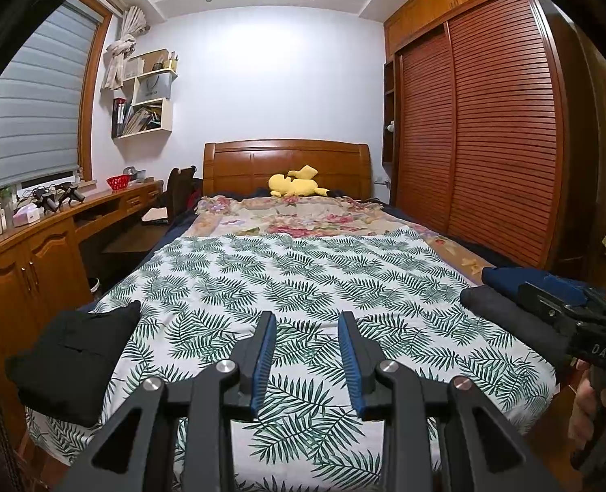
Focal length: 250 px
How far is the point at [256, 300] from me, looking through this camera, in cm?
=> The point at [256, 300] appears at a camera distance of 64.5 cm.
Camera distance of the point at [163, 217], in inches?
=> From the viewpoint of this photo, the point at [163, 217] is 60.7 in away.
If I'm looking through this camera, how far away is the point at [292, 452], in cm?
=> The point at [292, 452] has a depth from the camera of 24.5 cm.
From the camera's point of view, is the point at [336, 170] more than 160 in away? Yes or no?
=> No
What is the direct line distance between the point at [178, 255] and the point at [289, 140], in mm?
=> The 3D distance between the point at [178, 255] and the point at [289, 140] comes to 1509 mm.
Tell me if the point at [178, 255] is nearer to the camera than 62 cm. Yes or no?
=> No
